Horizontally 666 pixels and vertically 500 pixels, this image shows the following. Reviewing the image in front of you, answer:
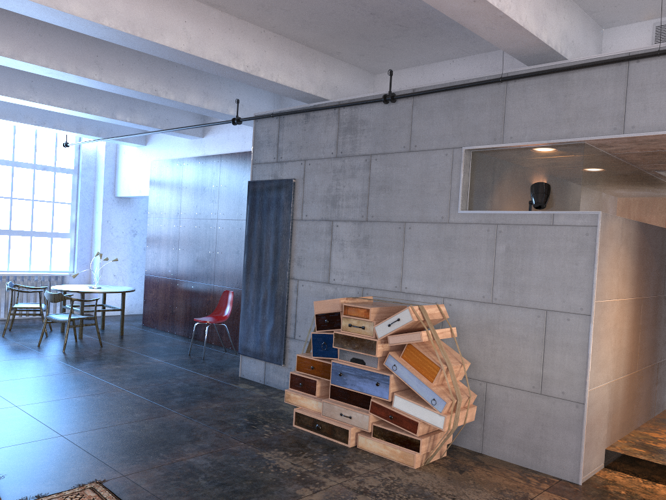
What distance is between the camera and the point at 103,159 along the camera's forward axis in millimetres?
11868

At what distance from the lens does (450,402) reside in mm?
4503

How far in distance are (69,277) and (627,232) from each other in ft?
35.3

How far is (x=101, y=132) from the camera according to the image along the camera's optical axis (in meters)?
10.6

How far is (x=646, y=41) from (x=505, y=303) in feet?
8.97

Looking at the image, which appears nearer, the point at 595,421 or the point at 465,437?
the point at 595,421

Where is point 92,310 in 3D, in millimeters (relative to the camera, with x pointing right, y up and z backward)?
(-4360, -792, -9459)

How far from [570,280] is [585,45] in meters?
2.21

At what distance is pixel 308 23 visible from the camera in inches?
228

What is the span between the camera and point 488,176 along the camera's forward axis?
523cm

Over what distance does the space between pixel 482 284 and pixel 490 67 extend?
262 cm

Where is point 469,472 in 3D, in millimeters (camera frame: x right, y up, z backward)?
(907, -1688, -4640)

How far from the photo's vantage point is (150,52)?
5.43 metres

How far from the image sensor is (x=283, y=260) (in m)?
6.84

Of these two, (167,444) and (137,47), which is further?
(137,47)

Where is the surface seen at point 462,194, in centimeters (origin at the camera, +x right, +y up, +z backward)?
(97, 63, -530)

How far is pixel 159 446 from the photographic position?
4.80 meters

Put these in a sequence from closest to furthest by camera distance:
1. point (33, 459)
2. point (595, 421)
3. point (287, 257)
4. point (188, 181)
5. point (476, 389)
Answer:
point (33, 459)
point (595, 421)
point (476, 389)
point (287, 257)
point (188, 181)

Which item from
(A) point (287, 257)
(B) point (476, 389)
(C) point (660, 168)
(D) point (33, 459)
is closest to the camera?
(D) point (33, 459)

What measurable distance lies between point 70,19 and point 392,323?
3.63 meters

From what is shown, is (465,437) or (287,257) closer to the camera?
(465,437)

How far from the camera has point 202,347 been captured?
9240 millimetres

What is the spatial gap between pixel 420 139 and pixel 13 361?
5955mm
